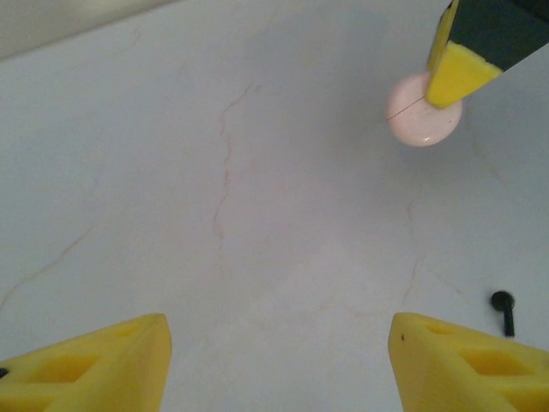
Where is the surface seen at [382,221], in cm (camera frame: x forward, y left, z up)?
(28.9, -9.2, -1.4)

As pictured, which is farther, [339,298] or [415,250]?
[415,250]

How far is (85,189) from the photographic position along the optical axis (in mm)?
296

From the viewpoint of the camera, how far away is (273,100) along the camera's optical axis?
0.371 metres

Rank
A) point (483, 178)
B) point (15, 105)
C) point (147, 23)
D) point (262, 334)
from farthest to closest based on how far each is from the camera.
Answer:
point (147, 23), point (15, 105), point (483, 178), point (262, 334)

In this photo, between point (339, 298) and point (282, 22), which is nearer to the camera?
point (339, 298)

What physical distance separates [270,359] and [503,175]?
0.914ft

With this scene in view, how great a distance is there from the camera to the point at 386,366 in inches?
8.87

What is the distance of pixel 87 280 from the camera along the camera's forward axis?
0.822 feet

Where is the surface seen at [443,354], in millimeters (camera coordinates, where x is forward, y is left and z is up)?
(68, -34, -30)

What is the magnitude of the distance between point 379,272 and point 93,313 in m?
0.214

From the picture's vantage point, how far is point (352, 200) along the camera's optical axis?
301 millimetres

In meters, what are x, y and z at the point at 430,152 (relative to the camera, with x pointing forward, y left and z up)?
(0.337, -0.156, 0.053)

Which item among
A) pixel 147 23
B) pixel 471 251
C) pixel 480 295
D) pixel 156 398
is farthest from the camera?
pixel 147 23

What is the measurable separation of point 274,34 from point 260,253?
1.047 feet

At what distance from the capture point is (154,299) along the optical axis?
0.803ft

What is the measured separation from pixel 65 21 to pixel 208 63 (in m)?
0.204

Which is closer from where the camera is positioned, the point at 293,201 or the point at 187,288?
the point at 187,288

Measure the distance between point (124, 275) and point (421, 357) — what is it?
233 mm

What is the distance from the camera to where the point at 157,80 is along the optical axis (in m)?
0.383

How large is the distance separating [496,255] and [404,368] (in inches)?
9.65

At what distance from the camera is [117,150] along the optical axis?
0.322 meters

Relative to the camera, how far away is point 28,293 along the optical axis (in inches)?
9.58
